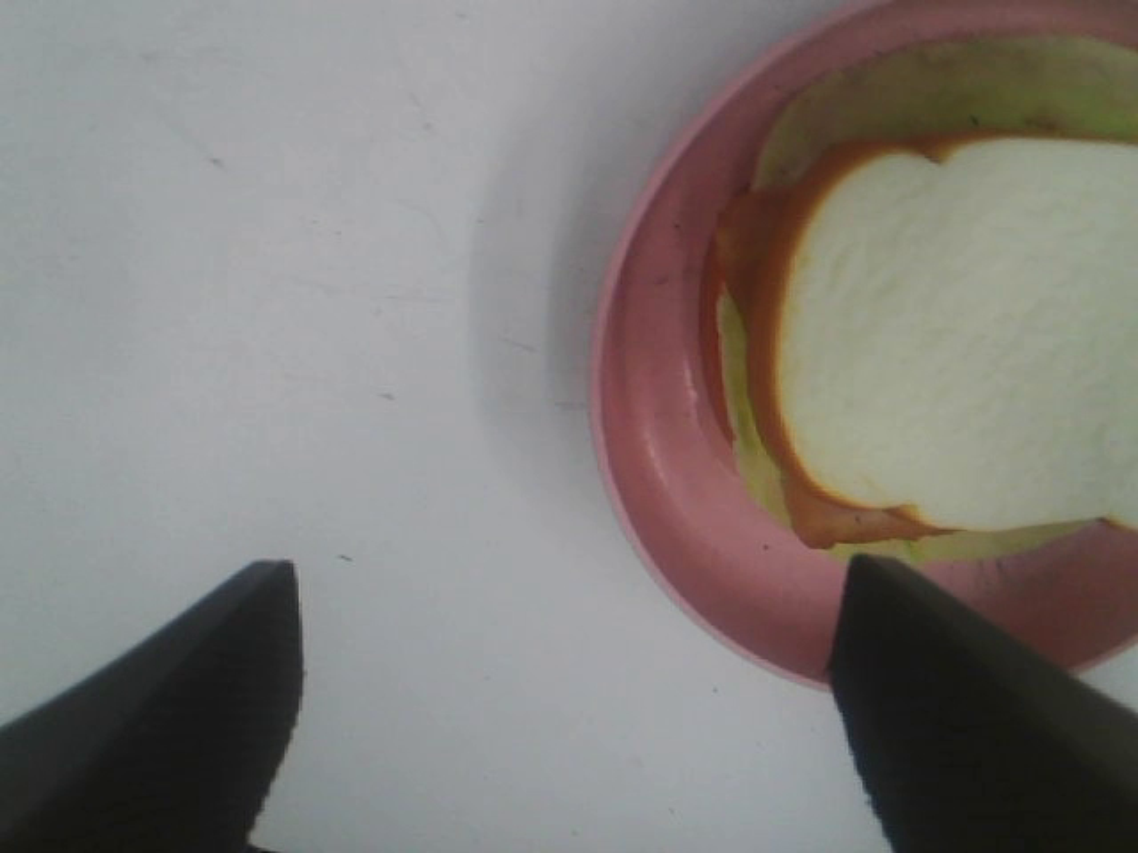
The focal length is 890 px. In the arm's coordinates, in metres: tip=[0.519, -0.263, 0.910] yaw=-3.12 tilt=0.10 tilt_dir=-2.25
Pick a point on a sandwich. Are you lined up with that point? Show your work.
Sandwich: pixel (943, 327)
Spot straight below the gripper: (524, 349)
Error right in the image ≈ 0.103 m
Error up in the image ≈ 0.017 m
Image right, in the arm's axes = (cos(yaw), sin(yaw)) = (cos(-3.12), sin(-3.12)) = (-1.000, -0.022)
Image up, in the arm's axes = (-sin(yaw), cos(yaw)) = (0.022, -1.000)
Move = error right · image right + error up · image up = 0.103 · (-1.000, -0.022) + 0.017 · (0.022, -1.000) = (-0.103, -0.019) m
Target = tip + move = (0.519, -0.263) + (-0.103, -0.019) = (0.416, -0.282) m
Distance to move = √((-0.103)² + (-0.019)²) = 0.105 m
Lined up (within 0.02 m)? 0.105 ≥ 0.02, so no
